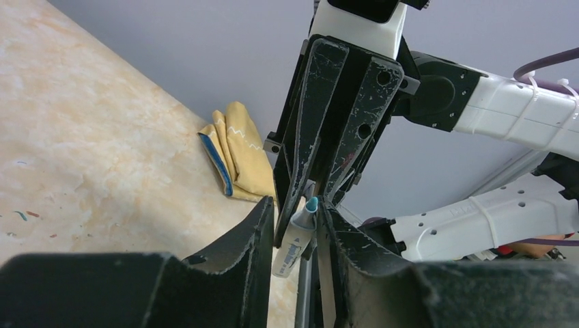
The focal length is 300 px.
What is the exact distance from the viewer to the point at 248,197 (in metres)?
0.491

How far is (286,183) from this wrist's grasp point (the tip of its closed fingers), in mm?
53

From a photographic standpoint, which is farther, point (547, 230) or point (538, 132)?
point (547, 230)

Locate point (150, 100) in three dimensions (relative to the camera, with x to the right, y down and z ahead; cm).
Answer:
(-25.1, -11.0, 51.2)

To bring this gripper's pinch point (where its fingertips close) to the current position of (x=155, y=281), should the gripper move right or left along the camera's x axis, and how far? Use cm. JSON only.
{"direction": "left", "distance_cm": 1.6}

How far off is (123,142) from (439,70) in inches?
15.47

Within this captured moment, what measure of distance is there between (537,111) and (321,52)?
23.6 cm

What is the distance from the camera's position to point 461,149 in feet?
2.120

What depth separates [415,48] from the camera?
1.832 ft

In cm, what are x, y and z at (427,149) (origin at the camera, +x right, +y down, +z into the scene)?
(29.5, -3.1, 65.3)

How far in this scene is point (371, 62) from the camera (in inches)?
6.71

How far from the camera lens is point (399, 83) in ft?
0.565

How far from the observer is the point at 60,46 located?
45.1cm

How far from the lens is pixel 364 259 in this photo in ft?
0.237

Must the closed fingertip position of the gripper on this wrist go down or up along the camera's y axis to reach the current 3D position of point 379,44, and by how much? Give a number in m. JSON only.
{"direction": "up", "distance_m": 0.094}

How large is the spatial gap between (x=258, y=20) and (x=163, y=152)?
1.038ft

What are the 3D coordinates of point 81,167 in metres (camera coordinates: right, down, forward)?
(-0.242, 0.004, 0.332)

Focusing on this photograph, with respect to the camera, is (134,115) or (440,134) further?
(440,134)

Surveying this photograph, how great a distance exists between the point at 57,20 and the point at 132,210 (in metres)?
0.398

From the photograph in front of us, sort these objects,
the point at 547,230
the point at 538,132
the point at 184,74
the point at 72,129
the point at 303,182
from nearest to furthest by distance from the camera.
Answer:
the point at 303,182 < the point at 538,132 < the point at 547,230 < the point at 72,129 < the point at 184,74

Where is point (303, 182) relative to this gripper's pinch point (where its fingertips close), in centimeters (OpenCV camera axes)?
(0.5, -0.9, 1.8)

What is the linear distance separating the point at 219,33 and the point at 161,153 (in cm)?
29.0

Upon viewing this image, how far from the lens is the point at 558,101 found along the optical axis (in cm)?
27.2

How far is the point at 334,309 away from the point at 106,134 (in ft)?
1.368

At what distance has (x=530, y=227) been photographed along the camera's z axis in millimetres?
335

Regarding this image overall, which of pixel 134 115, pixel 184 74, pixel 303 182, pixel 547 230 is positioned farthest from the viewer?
pixel 184 74

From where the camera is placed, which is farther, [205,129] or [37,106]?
[205,129]
